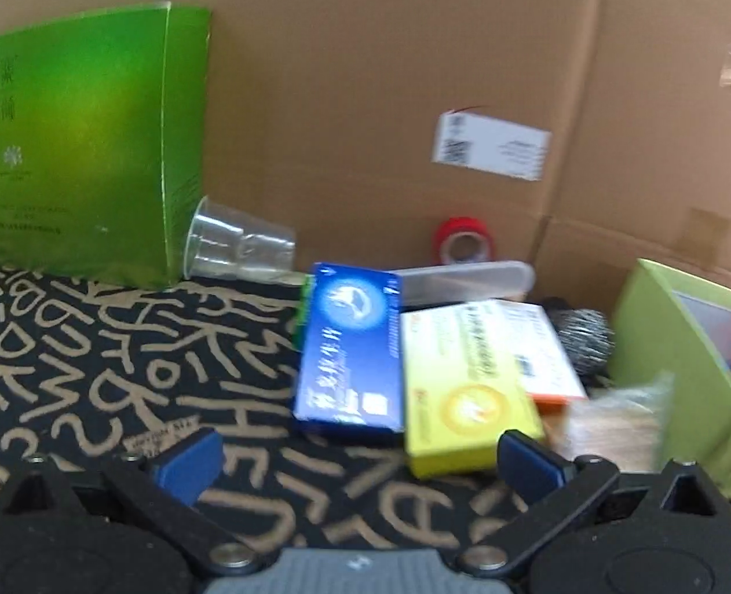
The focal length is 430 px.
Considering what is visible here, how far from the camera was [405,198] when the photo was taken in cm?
32.3

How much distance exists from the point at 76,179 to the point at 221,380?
0.179 metres

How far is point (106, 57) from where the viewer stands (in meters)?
0.201

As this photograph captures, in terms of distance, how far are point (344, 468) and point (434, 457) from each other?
46mm

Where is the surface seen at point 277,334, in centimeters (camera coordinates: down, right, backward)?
(2.5, -5.9, -28.4)

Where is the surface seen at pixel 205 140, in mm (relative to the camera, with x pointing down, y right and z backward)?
(-123, -123, -304)

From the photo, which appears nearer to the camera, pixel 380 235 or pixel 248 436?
pixel 248 436

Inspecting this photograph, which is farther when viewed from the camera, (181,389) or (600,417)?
(181,389)

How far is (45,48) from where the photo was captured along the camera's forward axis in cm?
18.9

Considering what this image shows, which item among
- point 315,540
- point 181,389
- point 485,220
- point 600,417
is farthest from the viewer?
point 485,220

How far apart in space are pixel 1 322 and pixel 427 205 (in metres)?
0.339

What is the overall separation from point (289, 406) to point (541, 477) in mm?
164

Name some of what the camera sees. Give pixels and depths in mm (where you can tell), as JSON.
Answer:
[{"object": "clear plastic cup", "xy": [238, 247]}, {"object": "tall green box", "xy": [62, 143], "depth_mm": 230}, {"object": "long clear case", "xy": [467, 282]}, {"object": "blue carton", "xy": [351, 351], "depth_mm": 238}, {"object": "patterned cloth", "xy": [68, 369], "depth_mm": 218}, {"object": "yellow carton", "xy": [464, 392], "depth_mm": 222}]

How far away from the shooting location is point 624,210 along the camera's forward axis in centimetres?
31.2

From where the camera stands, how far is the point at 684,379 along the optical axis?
212mm

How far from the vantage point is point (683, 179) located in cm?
28.9

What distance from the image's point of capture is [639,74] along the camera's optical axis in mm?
248

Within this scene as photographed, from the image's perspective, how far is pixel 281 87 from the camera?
282mm
